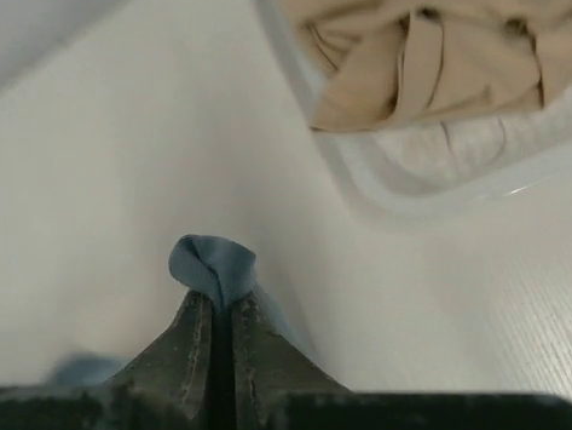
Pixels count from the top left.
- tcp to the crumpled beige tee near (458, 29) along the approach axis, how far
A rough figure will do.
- 8in
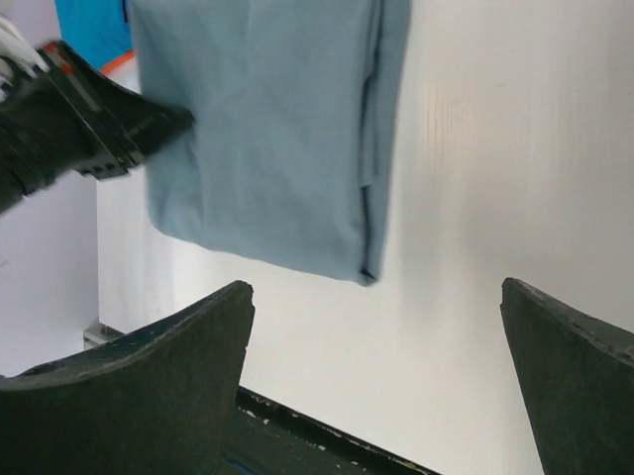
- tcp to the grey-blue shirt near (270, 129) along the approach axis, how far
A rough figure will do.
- 8in
